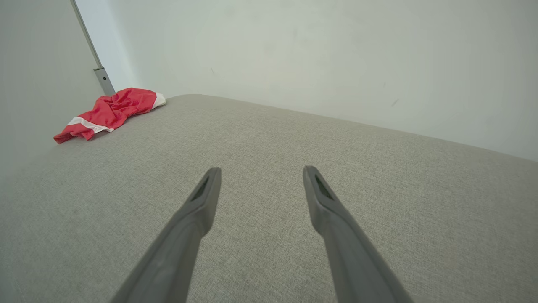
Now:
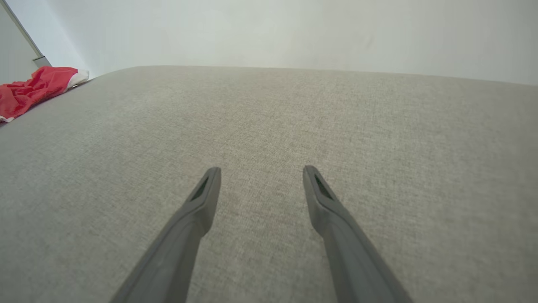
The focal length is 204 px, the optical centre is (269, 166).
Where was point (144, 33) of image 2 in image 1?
[203, 64]
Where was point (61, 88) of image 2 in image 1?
[148, 108]
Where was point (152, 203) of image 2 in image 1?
[281, 212]
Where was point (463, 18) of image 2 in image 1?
[471, 95]
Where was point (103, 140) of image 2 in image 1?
[222, 164]
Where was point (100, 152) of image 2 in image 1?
[226, 173]
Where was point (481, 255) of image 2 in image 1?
[466, 255]
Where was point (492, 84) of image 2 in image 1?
[485, 156]
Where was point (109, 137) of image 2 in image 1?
[226, 163]
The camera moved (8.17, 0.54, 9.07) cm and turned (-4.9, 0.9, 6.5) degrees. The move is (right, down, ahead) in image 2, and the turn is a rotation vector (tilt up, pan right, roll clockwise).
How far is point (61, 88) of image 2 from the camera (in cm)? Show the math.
In image 1: (148, 108)
Lens distortion: too large to triangulate
Depth by eye ≈ 35.7 cm
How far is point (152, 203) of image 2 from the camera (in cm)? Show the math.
In image 1: (281, 212)
Lens distortion: small
With the camera's turn undone = (281, 212) rotated by (4.9, -0.9, -6.5) degrees = (282, 193)
Parallax in x = 282 − 152 = 130 px
Pixels from centre = 282 − 269 = 13 px
Depth = (focal length × move right − pixels from centre × move ahead) ÷ parallax = (204 × 8.17 − 13 × 9.07) ÷ 130 = (1666.68 − 117.91) ÷ 130 = 1548.77 ÷ 130 = 11.9 cm
